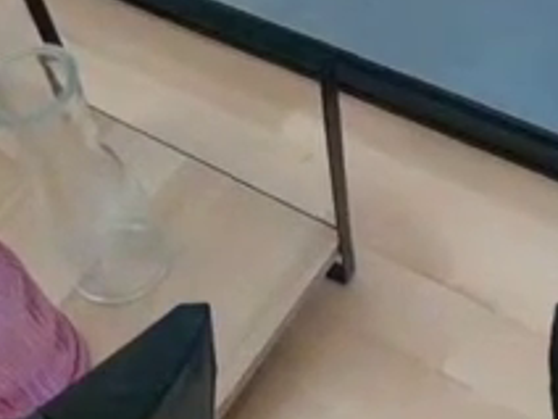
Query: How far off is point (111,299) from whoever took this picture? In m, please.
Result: Maybe 0.468 m.
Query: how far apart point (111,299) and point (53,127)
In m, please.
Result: It comes to 0.131 m.
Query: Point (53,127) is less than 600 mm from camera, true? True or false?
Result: True
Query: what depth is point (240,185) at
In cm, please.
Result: I'd say 50.0 cm.
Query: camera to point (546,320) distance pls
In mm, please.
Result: Depth: 474 mm.
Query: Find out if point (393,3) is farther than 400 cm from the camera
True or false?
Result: False
